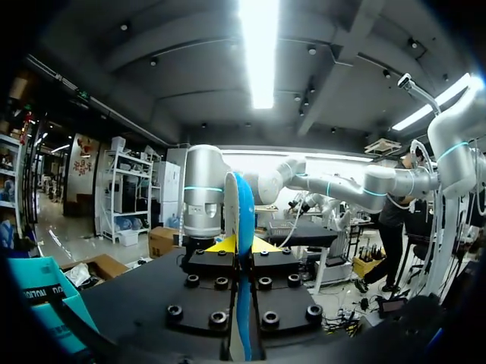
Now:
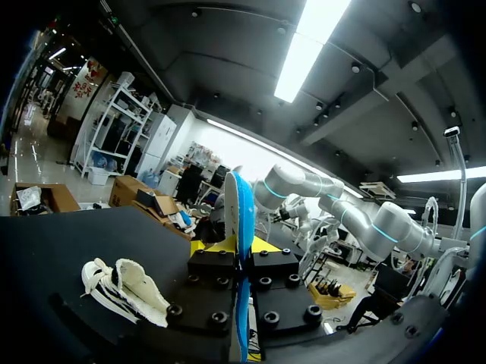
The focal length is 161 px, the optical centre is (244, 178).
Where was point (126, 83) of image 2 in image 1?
[120, 147]
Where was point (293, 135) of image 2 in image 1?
[287, 132]
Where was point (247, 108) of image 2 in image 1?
[236, 126]
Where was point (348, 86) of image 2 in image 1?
[313, 68]
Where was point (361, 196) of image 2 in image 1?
[371, 159]
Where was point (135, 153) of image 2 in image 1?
[153, 205]
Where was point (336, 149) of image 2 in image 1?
[330, 127]
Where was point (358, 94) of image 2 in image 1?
[324, 72]
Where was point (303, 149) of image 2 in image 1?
[300, 141]
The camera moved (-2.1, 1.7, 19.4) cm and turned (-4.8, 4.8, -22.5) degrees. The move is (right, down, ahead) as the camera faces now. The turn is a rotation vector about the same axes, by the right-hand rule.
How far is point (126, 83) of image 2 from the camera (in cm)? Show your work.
Same point in image 1: (120, 147)
Lens distortion: too large to triangulate
Estimated depth ~ 196.0 cm
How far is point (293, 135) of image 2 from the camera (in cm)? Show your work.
Same point in image 1: (287, 132)
Lens distortion: small
Without the rotation = (287, 132) rotated by (4.8, -4.8, 22.5) degrees = (291, 136)
Parallax in x = 291 - 293 = -2 px, too small to triangulate
Estimated depth ~ 459.7 cm
